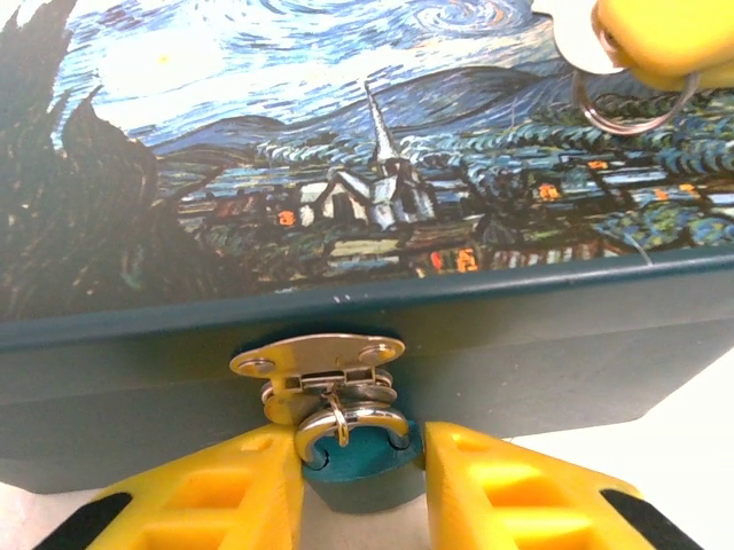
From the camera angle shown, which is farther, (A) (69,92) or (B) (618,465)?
(B) (618,465)

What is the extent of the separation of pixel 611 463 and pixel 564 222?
83mm

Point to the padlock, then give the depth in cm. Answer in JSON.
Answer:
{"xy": [362, 484], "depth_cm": 8.9}

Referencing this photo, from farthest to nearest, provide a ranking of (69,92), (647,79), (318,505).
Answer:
(318,505)
(69,92)
(647,79)

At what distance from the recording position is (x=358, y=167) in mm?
70

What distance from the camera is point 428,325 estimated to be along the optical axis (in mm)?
63

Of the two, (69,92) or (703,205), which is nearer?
(703,205)

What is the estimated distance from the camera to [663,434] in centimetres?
11.6

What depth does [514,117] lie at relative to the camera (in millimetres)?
75

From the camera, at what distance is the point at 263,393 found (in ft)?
0.264

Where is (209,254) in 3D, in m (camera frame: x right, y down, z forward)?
(-0.021, -0.003, 0.062)

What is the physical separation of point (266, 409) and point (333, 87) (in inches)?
2.37

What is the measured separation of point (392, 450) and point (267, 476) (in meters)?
0.029

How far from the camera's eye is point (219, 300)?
0.059m

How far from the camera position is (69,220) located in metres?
0.067

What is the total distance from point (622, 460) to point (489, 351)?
0.216ft

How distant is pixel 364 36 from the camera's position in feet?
0.301

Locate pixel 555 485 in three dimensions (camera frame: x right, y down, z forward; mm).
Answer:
(29, 31, 66)
